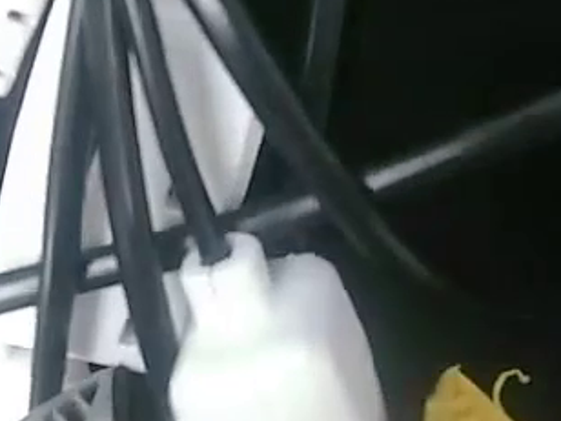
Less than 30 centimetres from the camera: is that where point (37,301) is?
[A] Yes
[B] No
A
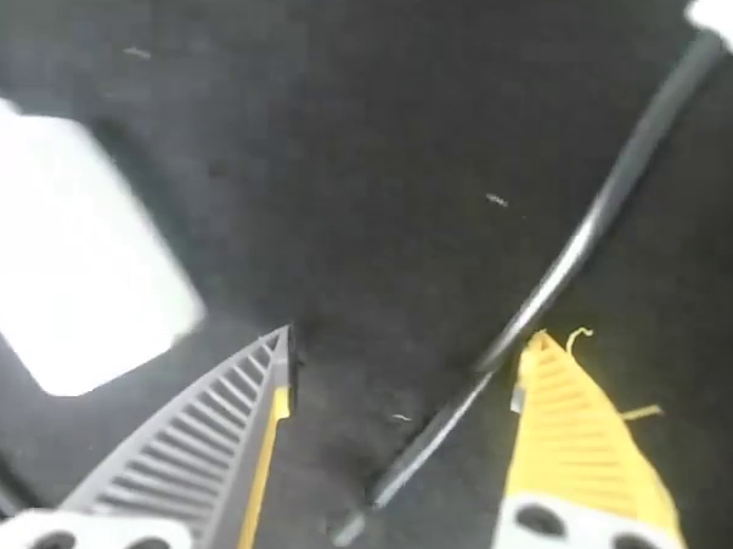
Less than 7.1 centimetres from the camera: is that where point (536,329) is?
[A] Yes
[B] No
B
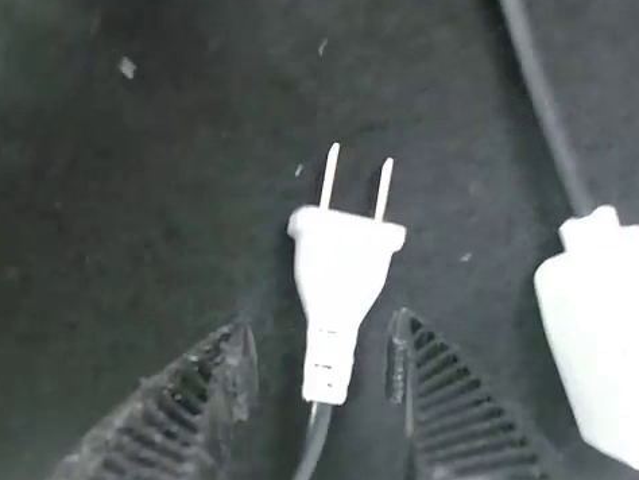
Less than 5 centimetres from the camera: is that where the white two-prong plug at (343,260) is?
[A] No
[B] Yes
A
